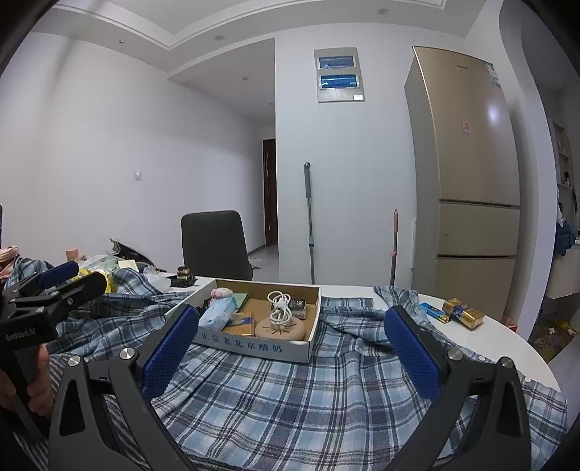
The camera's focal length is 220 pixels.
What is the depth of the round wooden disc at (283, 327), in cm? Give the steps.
Real size ≈ 7.8 cm
Edges: (255, 327), (305, 328)
Apparent size = √((305 - 255)² + (328 - 327)²) = 50 px
Distance = focal length · real size / apparent size = 220 · 7.8 / 50 = 34.3 cm
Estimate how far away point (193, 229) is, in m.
1.155
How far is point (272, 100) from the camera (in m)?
2.850
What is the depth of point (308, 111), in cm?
136.3
